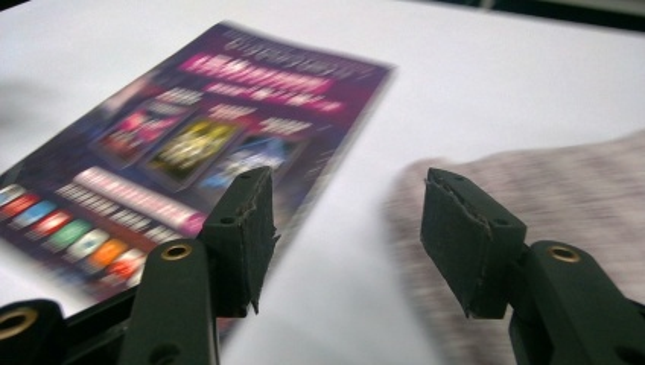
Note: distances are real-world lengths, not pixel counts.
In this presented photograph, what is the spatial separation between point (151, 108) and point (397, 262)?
21.3 cm

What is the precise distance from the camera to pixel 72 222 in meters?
0.18

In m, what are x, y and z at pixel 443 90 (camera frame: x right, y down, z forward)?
(0.102, -0.077, 0.276)

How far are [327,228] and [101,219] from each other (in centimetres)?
12.8

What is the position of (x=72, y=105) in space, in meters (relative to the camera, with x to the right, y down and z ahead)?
(-0.208, -0.064, 0.273)

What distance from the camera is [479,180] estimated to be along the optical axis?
209mm

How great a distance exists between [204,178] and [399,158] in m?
0.13

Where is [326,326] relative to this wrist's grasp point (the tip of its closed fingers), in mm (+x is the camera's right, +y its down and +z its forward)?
(-7, 61, 41)

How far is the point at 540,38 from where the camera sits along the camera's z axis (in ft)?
1.09

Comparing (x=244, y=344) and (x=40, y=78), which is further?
(x=40, y=78)

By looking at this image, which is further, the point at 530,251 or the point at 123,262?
the point at 123,262

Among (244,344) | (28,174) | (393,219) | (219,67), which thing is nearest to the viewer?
(244,344)

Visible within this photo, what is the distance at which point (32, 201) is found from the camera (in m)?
0.20

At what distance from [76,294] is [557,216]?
10.38 inches

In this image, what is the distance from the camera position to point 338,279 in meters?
0.17

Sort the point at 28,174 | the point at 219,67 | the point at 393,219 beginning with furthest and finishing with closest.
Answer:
the point at 219,67, the point at 28,174, the point at 393,219

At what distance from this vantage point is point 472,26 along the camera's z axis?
0.35 m

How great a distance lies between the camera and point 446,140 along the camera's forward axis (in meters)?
0.23

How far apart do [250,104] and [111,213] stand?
12.2cm

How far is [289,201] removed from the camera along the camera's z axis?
0.653ft

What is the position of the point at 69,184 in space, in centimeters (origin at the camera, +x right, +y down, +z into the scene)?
(-15.7, 0.2, 20.4)

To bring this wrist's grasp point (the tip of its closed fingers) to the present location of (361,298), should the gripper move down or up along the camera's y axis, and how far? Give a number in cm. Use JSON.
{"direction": "down", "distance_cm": 5.1}

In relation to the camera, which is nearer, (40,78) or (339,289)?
(339,289)

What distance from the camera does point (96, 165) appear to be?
21.5 centimetres

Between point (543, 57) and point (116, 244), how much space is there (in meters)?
0.38

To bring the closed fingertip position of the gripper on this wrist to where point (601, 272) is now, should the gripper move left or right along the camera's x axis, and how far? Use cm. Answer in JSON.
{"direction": "right", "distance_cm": 4.4}

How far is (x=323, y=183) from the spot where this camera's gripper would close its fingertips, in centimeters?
9.9
